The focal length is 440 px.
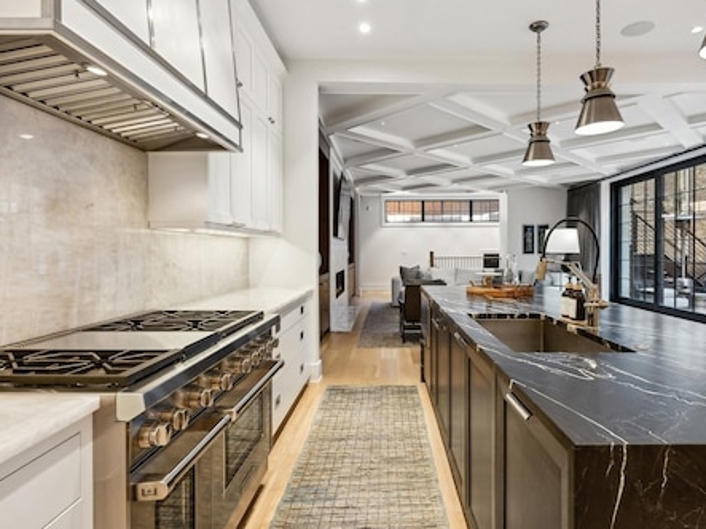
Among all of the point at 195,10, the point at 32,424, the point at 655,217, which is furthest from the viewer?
the point at 655,217

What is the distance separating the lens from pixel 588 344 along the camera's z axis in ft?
5.92

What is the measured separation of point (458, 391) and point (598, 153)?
20.2 feet

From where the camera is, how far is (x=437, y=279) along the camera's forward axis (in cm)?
738

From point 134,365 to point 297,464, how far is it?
1.65 meters

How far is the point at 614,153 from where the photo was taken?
657 centimetres

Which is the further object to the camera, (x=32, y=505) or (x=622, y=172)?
(x=622, y=172)

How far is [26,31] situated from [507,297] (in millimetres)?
2757

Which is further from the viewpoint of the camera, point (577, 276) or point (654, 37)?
point (654, 37)

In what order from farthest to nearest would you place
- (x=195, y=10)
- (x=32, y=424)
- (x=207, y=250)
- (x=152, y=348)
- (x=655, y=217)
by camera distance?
(x=655, y=217) > (x=207, y=250) > (x=195, y=10) > (x=152, y=348) > (x=32, y=424)

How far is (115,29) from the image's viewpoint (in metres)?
1.29

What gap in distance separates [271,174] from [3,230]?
221cm

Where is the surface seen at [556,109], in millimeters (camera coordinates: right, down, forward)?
(2337, -1777, 4721)

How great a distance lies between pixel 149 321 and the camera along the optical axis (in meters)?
2.03

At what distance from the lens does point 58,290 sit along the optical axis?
177cm

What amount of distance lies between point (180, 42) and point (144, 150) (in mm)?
791

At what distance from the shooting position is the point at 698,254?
20.3ft

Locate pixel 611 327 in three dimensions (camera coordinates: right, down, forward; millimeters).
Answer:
(1179, 284, 1912)

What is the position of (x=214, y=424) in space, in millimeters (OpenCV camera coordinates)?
(-450, 525, 1511)

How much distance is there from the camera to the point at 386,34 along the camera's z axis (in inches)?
137

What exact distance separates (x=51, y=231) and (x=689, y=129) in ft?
20.9

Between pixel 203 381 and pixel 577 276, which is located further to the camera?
pixel 577 276

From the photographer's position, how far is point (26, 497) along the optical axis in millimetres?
926
